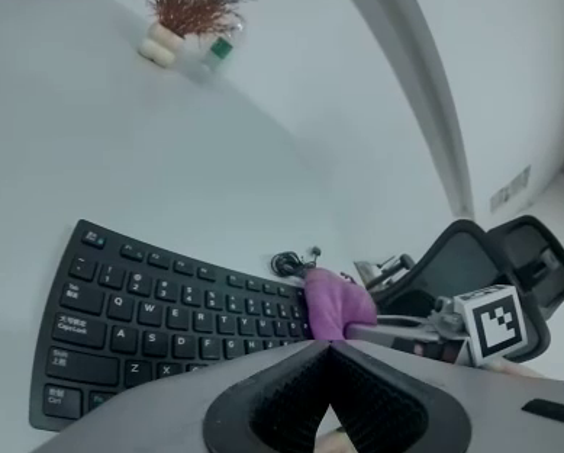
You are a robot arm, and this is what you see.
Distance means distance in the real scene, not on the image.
Between the spot at pixel column 355, row 249 and the spot at pixel column 503, row 174, the distance is 146.9 cm.
The 3D distance between the spot at pixel column 405, row 113 and the spot at pixel column 355, row 206 comes to 66.1 cm.
For the spot at pixel column 239, row 275 versus the spot at pixel column 355, row 206, the deeper object is the spot at pixel column 355, row 206.
The segment joining the spot at pixel column 490, row 354 and the spot at pixel column 239, row 275 has a length of 25.6 cm.
Looking at the spot at pixel column 503, row 174 and the spot at pixel column 490, row 354, the one further back is the spot at pixel column 503, row 174.
